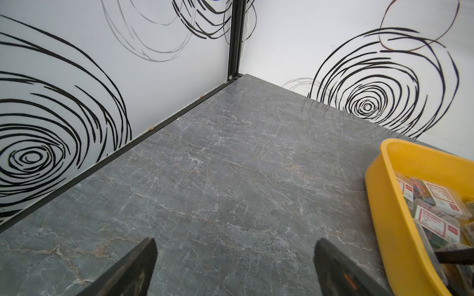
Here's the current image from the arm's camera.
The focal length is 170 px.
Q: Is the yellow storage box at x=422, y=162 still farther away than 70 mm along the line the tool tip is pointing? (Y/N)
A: Y.
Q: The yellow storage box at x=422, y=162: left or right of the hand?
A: Right.
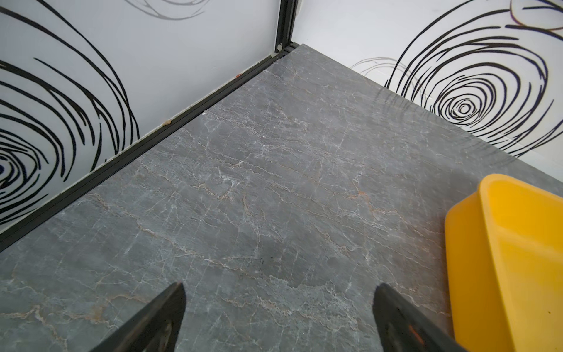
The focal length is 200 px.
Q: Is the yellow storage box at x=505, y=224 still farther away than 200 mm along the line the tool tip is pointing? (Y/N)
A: N.
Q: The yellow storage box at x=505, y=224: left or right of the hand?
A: Right.
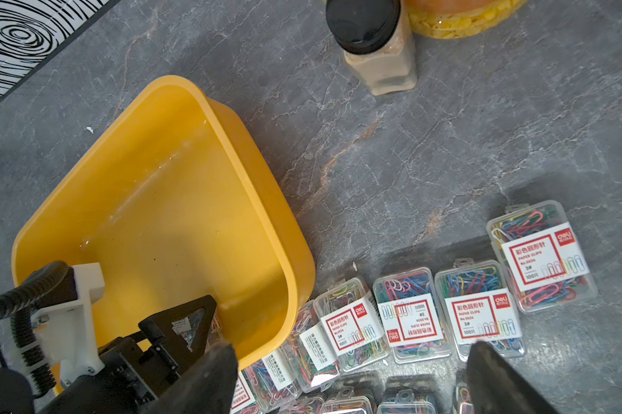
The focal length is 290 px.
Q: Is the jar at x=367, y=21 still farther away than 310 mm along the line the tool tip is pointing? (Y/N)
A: N.
